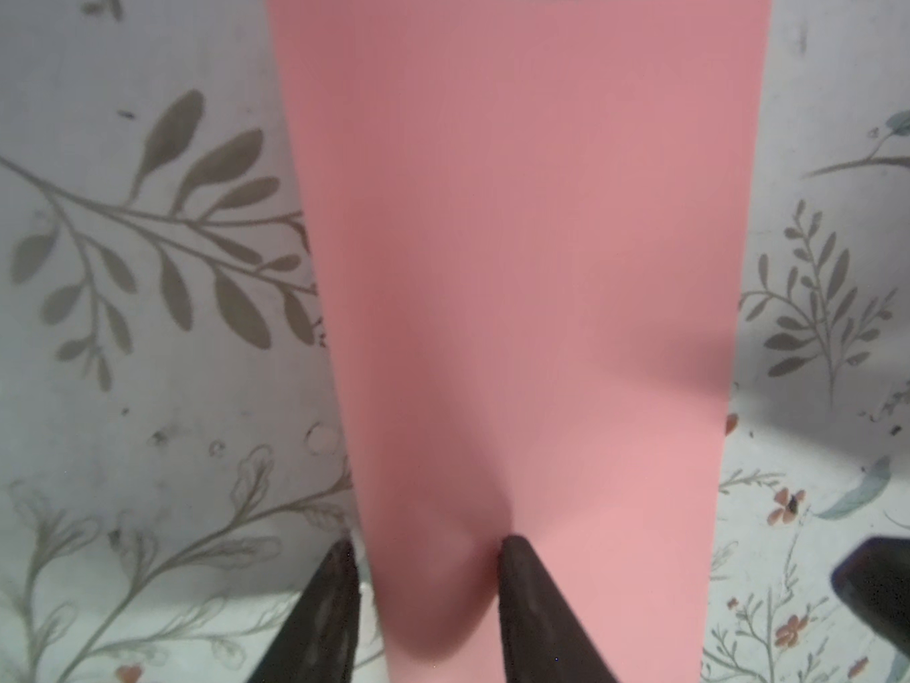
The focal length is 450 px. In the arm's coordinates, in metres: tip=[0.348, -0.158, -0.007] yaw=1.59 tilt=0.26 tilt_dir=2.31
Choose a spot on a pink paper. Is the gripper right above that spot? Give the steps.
Pink paper: pixel (567, 339)
Where the gripper would land: (428, 560)
Gap right in the picture ≈ 0.030 m
Gap up in the picture ≈ 0.043 m
Picture right, in the arm's axes = (cos(yaw), sin(yaw)) = (cos(1.59), sin(1.59)) = (-0.019, 1.000)
Picture up, in the arm's axes = (-sin(yaw), cos(yaw)) = (-1.000, -0.019)
Move = gap right · picture right + gap up · picture up = 0.030 · (-0.019, 1.000) + 0.043 · (-1.000, -0.019) = (-0.044, 0.029) m
Target = tip + move = (0.348, -0.158) + (-0.044, 0.029) = (0.304, -0.129) m
Distance to move = √((-0.044)² + 0.029²) = 0.053 m
Lined up (within 0.02 m)? 0.053 ≥ 0.02, so no
